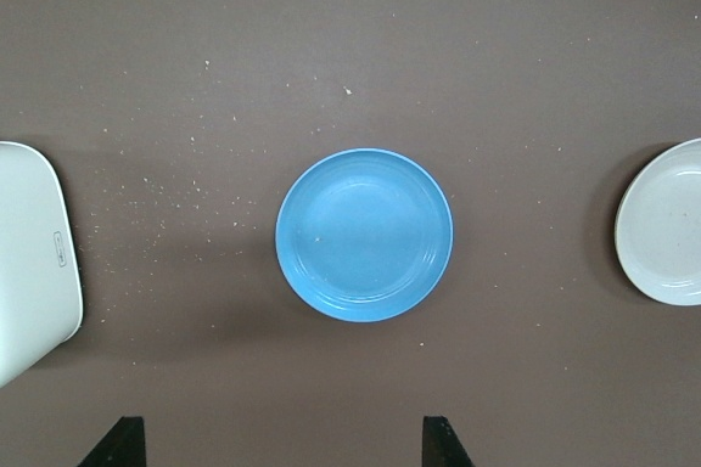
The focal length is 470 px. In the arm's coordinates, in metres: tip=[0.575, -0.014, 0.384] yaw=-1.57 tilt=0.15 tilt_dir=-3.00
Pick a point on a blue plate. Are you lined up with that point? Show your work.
Blue plate: pixel (364, 224)
Spot straight below the gripper: (298, 224)
Gap right in the image ~ 0.075 m
Gap up in the image ~ -0.003 m
Image right, in the arm's axes = (cos(yaw), sin(yaw)) = (cos(-1.57), sin(-1.57)) = (0.001, -1.000)
Image up, in the arm's axes = (-sin(yaw), cos(yaw)) = (1.000, 0.001)
Move = gap right * image right + gap up * image up = 0.075 * (0.001, -1.000) + (-0.003) * (1.000, 0.001) = (-0.003, -0.075) m
Goal = tip + move = (0.575, -0.014) + (-0.003, -0.075) = (0.572, -0.089) m
Length of the move = sqrt((-0.003)**2 + (-0.075)**2) = 0.075 m
Lined up (within 0.02 m)? 0.075 >= 0.02, so no
